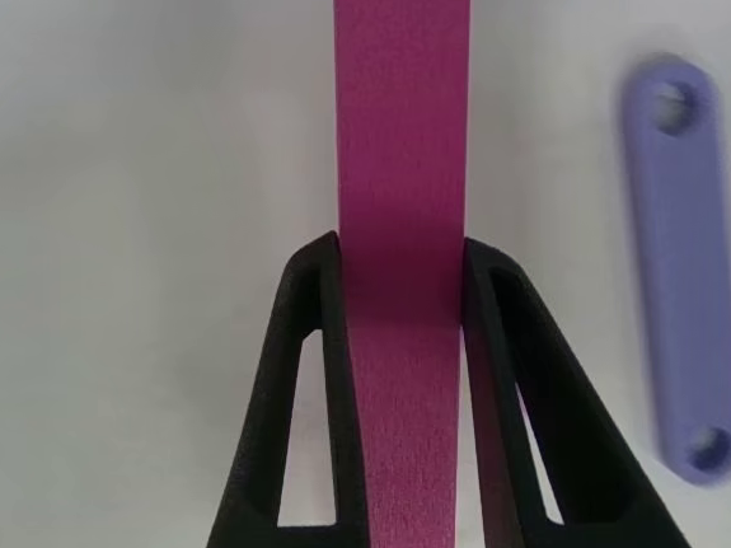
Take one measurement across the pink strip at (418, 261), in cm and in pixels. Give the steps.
Actual size ≈ 1.7 cm
Edge pixels: (343, 261), (462, 261)
Size in pixels = 462 - 343 = 119 px
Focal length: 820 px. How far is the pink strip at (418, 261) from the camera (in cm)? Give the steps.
Distance = focal length * actual size / size in pixels = 820 * 1.7 / 119 = 11.7 cm
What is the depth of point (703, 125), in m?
0.156
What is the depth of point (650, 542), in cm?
7.7
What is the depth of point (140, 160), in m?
0.144
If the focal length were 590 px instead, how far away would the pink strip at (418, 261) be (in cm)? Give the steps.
Distance = focal length * actual size / size in pixels = 590 * 1.7 / 119 = 8.4 cm
